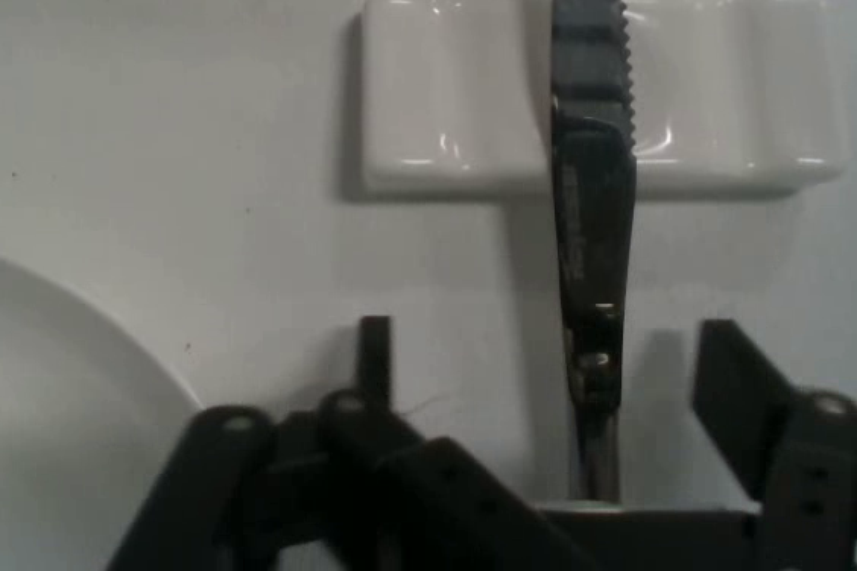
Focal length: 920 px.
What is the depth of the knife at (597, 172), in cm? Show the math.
Real size ≈ 1.7 cm
Endpoints: (553, 172), (635, 172)
Size in pixels = 635 - 553 = 82 px
Depth = focal length × real size / size in pixels = 920 × 1.7 / 82 = 19.1 cm
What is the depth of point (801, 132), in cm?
19.8
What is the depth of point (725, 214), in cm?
21.6
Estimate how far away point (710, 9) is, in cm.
20.3
